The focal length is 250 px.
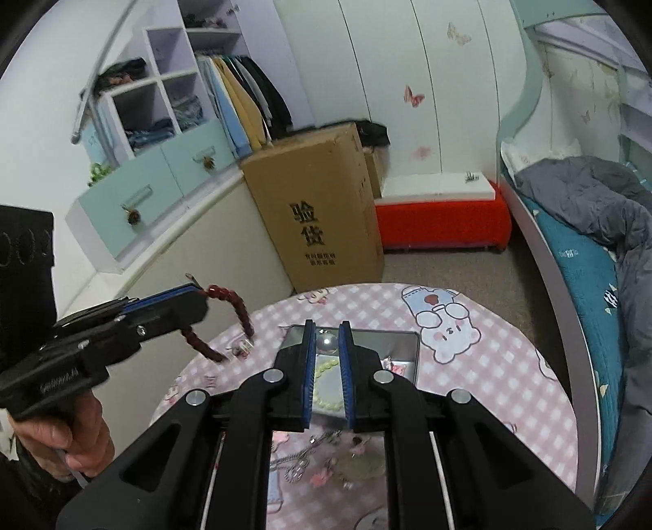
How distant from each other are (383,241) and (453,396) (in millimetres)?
1379

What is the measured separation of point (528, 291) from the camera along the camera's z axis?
38.42 inches

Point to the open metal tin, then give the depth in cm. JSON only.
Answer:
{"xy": [401, 347], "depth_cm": 24.9}

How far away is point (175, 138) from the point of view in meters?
0.743

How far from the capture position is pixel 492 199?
1.063 m

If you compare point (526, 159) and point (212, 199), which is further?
point (526, 159)

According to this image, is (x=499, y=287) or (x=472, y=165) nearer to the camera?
(x=499, y=287)

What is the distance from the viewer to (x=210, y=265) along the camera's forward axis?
853 mm

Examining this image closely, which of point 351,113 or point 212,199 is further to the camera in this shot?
point 351,113

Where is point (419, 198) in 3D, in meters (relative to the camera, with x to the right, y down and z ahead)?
(0.490, -0.351, 1.224)

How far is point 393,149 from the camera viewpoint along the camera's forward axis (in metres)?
1.361

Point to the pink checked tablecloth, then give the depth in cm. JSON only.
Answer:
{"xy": [501, 367], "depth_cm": 21.7}

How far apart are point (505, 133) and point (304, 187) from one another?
47.40 inches

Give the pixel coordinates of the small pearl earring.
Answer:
[327,343]

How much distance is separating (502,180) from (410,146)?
1.948 feet

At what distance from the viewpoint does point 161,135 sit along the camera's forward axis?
2.295ft

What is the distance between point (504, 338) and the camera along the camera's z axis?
0.240 m

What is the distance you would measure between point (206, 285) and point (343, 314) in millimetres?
660

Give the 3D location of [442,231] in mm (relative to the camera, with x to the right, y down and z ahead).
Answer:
(633, -184, 1250)

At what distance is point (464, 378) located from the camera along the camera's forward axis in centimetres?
22.7
